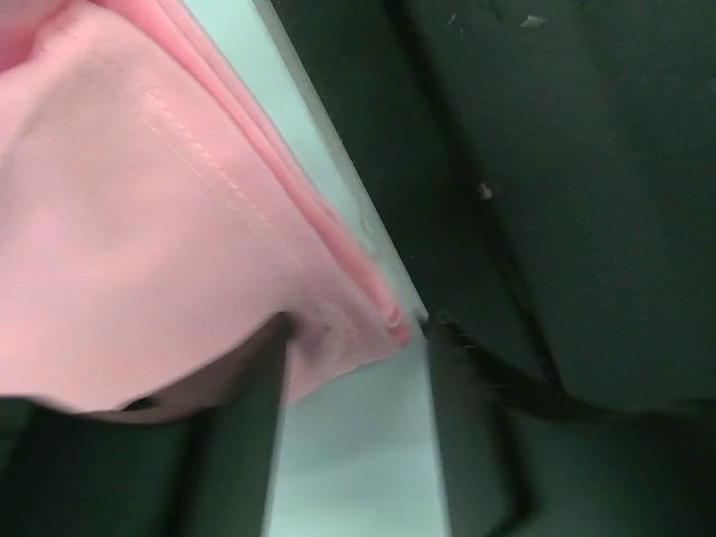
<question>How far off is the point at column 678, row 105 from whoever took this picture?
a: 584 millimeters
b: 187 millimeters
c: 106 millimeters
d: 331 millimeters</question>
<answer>c</answer>
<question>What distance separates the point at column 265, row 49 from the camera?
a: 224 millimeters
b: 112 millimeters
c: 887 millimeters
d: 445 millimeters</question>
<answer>b</answer>
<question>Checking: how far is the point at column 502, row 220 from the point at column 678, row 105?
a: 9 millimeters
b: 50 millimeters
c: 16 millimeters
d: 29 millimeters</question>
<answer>b</answer>
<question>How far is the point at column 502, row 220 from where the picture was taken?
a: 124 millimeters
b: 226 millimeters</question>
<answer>a</answer>
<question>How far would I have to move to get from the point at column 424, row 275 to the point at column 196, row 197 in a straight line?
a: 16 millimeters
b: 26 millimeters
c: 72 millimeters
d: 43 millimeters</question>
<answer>c</answer>
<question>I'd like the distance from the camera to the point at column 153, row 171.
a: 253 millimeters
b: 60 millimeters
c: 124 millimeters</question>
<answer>c</answer>
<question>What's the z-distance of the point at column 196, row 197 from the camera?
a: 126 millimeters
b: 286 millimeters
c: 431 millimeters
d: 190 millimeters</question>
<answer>a</answer>
